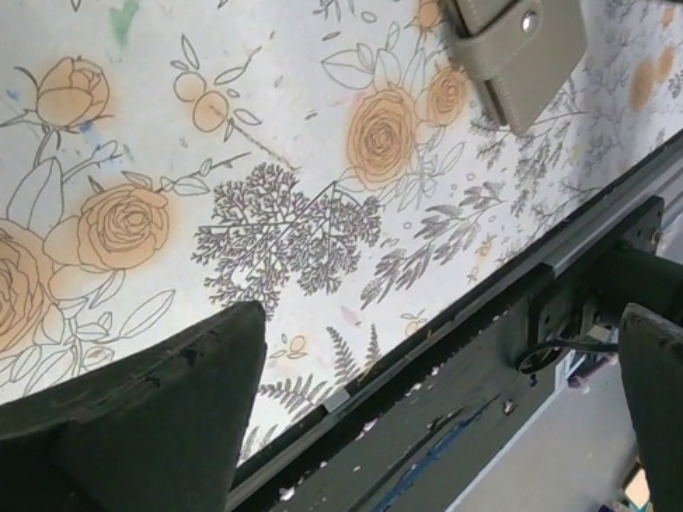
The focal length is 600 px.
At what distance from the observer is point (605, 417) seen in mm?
581

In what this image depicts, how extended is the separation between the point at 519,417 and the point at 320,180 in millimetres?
276

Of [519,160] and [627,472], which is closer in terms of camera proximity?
[519,160]

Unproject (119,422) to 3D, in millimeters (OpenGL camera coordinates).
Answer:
(-30, -23, -90)

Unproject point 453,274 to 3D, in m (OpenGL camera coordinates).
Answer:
(0.060, -0.010, -0.313)

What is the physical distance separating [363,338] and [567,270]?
189 millimetres

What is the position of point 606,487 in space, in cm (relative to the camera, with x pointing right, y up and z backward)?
(31.3, -27.6, -67.8)

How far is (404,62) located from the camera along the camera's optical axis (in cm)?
24.0

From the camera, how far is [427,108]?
25.8 cm

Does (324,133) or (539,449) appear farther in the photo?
(539,449)

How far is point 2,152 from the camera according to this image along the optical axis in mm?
161

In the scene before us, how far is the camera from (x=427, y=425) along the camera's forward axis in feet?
1.128

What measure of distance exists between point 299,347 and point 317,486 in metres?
0.081

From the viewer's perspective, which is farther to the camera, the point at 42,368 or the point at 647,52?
the point at 647,52

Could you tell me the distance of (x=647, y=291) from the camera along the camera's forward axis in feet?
1.301

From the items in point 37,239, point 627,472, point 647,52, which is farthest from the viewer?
point 627,472

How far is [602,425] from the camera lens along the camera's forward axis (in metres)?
0.586

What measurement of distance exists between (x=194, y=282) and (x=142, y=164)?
0.146ft

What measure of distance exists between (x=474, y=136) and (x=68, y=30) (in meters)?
0.183

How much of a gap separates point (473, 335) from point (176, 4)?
241 mm

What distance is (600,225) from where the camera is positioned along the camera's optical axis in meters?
0.423

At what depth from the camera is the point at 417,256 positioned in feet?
0.939

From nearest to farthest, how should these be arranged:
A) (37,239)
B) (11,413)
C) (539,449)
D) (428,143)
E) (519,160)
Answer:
(11,413), (37,239), (428,143), (519,160), (539,449)
